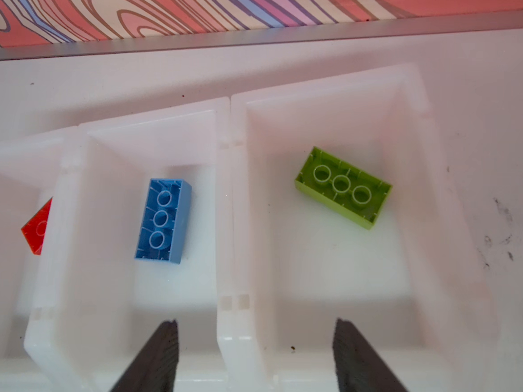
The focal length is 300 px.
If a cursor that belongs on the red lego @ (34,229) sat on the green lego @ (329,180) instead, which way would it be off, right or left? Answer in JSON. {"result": "right"}
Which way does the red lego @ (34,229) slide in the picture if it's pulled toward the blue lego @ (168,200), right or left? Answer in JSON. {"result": "right"}
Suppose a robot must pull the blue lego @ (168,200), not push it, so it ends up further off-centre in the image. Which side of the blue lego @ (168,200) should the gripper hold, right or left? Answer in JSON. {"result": "left"}
